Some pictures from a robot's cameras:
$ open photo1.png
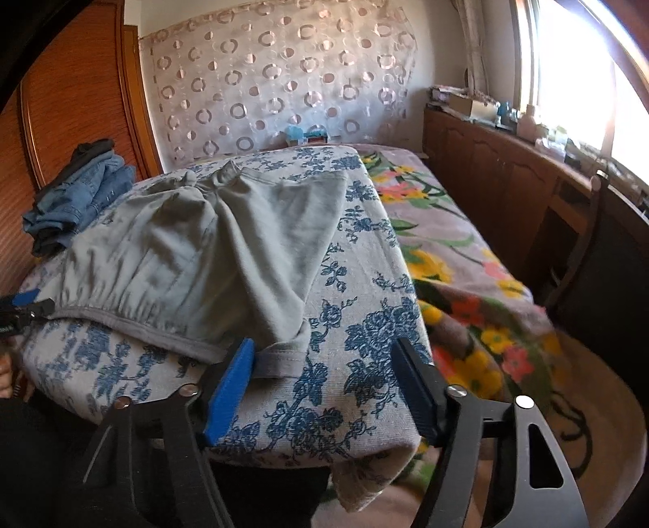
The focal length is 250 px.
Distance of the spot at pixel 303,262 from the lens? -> ~204 mm
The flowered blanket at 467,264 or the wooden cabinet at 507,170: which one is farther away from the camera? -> The wooden cabinet
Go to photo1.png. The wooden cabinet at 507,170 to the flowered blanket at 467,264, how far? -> ~853 mm
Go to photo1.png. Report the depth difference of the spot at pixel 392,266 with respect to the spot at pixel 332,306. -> ~26 mm
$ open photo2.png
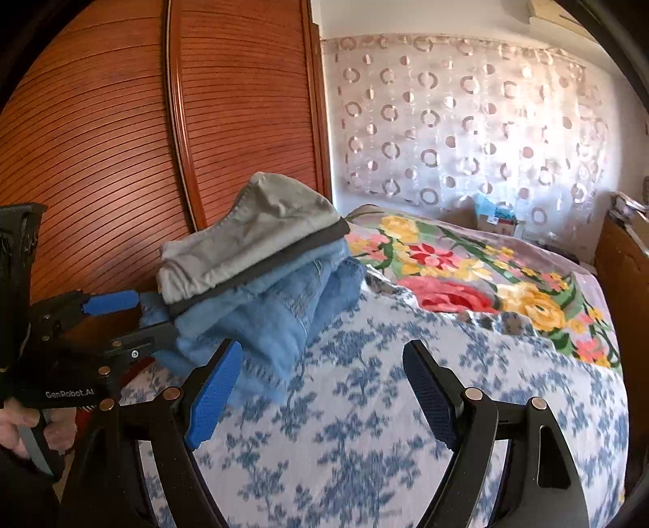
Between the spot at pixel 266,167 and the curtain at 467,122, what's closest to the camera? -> The spot at pixel 266,167
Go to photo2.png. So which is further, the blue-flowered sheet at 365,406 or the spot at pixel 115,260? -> The spot at pixel 115,260
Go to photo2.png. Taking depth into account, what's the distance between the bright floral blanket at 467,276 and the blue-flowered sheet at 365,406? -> ~798 mm
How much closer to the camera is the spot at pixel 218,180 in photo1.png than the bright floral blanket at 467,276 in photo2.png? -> 503 mm
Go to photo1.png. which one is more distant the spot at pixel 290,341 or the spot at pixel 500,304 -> The spot at pixel 500,304
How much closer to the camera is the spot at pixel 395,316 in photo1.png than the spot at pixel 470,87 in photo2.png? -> 1001 mm
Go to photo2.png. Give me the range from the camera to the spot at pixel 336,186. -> ~2292 mm
